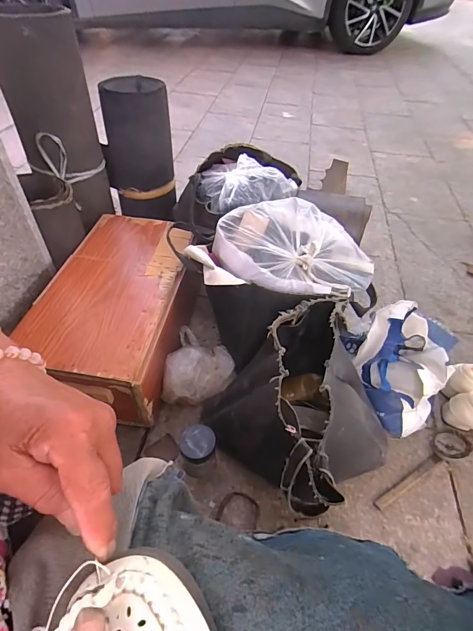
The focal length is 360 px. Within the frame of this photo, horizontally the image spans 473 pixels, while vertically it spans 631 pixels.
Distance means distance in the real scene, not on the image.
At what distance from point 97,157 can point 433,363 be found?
0.876m

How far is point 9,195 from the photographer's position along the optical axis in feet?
2.089

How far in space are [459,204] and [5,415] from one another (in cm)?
151.7

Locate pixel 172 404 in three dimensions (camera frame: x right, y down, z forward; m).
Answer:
(-0.133, 0.185, 0.740)

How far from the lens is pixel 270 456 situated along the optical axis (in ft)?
1.716

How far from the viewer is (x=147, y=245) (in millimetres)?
800

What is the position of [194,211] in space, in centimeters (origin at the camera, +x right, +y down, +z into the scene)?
(-9.3, -23.2, 79.6)

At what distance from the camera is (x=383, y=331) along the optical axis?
0.682 meters

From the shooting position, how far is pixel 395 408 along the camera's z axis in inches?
27.26

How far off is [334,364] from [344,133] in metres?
1.646

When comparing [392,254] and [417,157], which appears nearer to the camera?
[392,254]

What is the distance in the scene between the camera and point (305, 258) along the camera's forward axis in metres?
0.654

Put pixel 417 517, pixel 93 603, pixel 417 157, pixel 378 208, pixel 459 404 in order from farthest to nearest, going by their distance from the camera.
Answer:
1. pixel 417 157
2. pixel 378 208
3. pixel 459 404
4. pixel 417 517
5. pixel 93 603

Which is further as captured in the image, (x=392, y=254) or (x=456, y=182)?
(x=456, y=182)

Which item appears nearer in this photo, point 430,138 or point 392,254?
point 392,254

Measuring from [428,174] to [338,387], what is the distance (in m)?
1.321

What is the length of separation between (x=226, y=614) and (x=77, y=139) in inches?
35.96

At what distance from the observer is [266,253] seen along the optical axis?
0.657 metres

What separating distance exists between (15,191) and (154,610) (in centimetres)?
70.2

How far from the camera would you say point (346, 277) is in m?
0.669

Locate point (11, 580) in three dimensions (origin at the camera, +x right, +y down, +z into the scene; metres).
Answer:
(-0.127, 0.150, 0.202)

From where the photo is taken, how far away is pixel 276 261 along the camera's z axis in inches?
25.71

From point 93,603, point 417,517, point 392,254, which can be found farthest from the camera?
point 392,254
